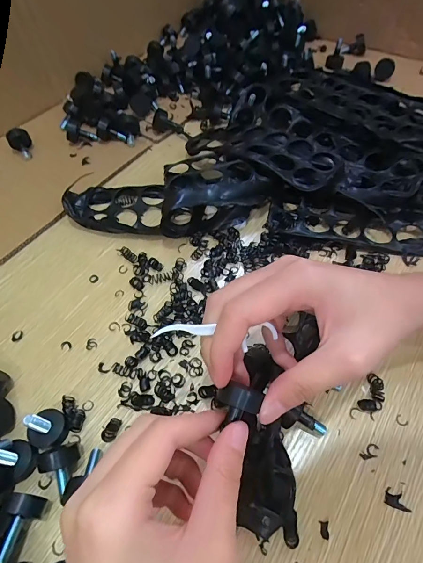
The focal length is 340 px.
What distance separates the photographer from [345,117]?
359mm

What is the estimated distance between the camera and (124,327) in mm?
283

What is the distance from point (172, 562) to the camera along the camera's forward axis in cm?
12.7

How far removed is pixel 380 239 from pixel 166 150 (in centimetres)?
26.4

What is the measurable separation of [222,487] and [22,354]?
0.670 feet

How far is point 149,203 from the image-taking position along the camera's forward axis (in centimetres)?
36.8

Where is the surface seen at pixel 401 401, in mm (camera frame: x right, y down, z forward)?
(133, 84, 232)

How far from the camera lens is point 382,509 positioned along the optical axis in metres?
0.199

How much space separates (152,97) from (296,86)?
191mm

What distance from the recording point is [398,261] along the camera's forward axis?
30.1cm

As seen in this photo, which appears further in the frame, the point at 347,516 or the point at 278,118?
the point at 278,118

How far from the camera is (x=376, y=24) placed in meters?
0.514

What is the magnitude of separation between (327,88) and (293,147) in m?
0.112

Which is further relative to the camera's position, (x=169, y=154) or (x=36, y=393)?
(x=169, y=154)

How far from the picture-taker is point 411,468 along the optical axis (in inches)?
8.27

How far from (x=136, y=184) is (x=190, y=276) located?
5.62 inches

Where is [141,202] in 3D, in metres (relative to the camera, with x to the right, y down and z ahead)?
(-0.074, -0.083, 0.368)

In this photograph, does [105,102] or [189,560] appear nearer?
[189,560]

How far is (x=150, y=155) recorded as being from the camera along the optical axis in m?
0.417

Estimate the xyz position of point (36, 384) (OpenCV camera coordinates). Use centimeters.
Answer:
(-13.3, 7.9, 26.4)

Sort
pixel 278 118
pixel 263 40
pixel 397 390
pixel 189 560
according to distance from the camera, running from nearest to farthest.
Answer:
1. pixel 189 560
2. pixel 397 390
3. pixel 278 118
4. pixel 263 40

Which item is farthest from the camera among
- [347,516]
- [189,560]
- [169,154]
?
[169,154]

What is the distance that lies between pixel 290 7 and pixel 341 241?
402mm
